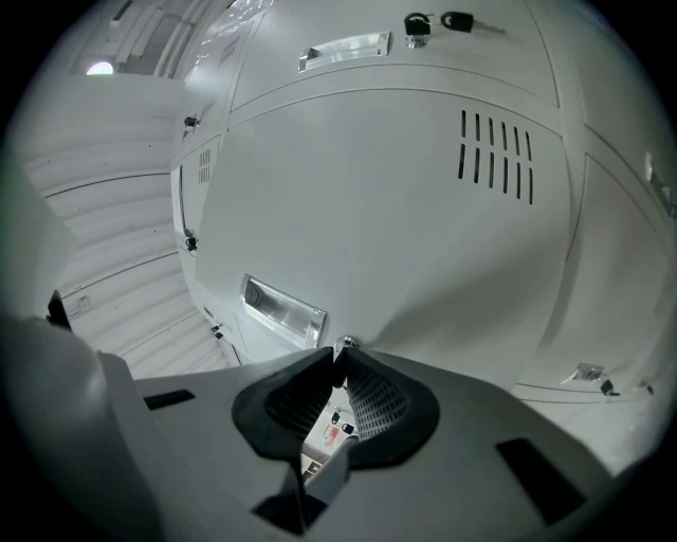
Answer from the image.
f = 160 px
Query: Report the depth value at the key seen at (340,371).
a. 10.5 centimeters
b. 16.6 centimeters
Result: a
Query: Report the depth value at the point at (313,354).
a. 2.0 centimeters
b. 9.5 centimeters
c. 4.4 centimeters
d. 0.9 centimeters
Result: b
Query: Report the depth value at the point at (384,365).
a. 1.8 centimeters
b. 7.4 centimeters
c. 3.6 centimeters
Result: b
